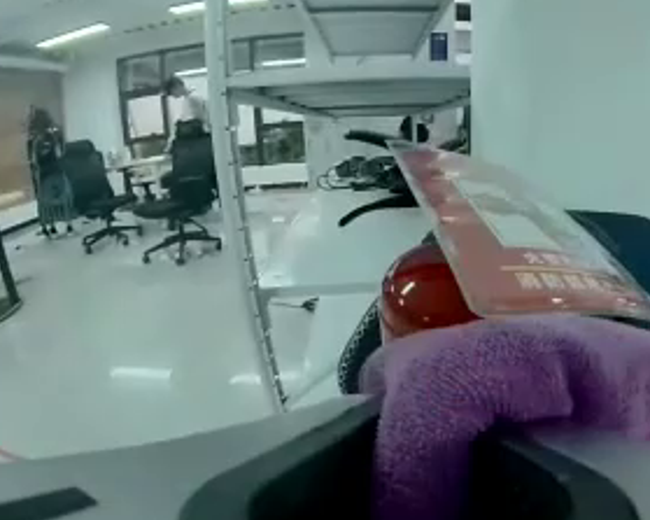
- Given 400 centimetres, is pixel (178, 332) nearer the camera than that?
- yes
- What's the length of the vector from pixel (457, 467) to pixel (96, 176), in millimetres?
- 4175 millimetres
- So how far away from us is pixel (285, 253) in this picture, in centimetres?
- 86.6 centimetres
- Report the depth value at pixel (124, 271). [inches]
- 111.0 inches
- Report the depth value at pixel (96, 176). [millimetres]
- 3406 millimetres
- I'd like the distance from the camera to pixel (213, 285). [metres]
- 2.444 metres
